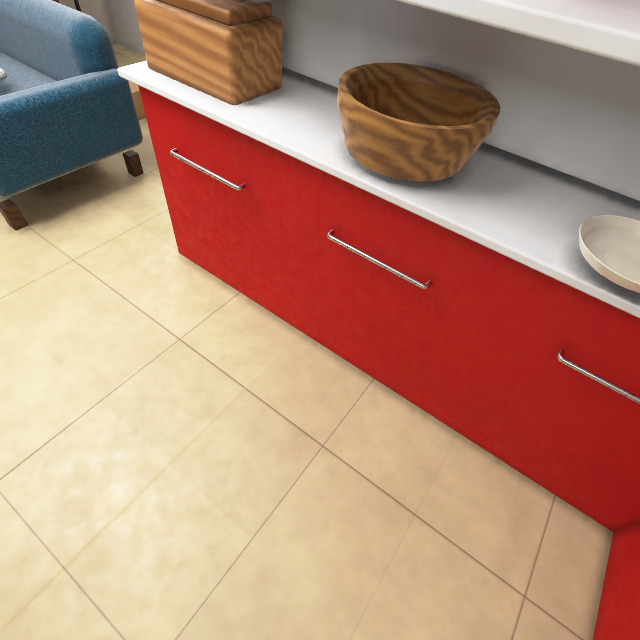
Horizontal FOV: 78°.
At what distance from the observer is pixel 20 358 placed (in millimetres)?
1635

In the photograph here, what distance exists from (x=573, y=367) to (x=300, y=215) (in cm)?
95.0

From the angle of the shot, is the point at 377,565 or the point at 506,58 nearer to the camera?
the point at 506,58

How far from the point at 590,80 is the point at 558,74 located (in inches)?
3.13

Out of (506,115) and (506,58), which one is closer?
(506,58)

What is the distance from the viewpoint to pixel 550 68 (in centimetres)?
105.0

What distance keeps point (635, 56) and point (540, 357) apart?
740 mm

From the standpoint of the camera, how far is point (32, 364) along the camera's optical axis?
162.3 cm

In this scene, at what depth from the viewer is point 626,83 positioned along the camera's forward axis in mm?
980

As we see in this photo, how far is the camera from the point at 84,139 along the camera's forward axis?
2062 millimetres

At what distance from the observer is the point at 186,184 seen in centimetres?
168.4

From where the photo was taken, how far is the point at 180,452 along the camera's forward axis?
1446 mm

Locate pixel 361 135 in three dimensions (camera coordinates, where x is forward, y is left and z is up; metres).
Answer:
(1.013, -0.107, 0.477)

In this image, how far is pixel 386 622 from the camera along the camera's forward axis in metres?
1.18

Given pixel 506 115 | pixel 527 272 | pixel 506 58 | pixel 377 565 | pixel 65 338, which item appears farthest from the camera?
pixel 65 338

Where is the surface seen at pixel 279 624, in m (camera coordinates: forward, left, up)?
(1.153, 0.119, -0.896)

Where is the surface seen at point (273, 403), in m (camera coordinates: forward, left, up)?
(1.607, 0.191, -0.342)

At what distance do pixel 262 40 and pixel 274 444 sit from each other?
1.40 m

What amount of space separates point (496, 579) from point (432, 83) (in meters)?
1.59

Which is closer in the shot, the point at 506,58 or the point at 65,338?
the point at 506,58

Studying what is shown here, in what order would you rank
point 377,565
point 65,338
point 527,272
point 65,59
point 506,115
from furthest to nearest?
1. point 65,59
2. point 65,338
3. point 377,565
4. point 506,115
5. point 527,272

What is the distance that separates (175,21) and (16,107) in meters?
1.04

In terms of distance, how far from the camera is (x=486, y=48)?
43.59 inches
